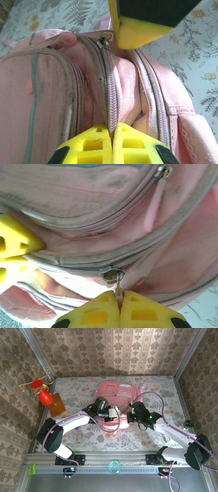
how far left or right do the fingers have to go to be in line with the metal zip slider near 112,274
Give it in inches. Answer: 0.2 to the left
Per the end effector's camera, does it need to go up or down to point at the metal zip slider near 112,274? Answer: up
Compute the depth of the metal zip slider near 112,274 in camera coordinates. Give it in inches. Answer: 3.5
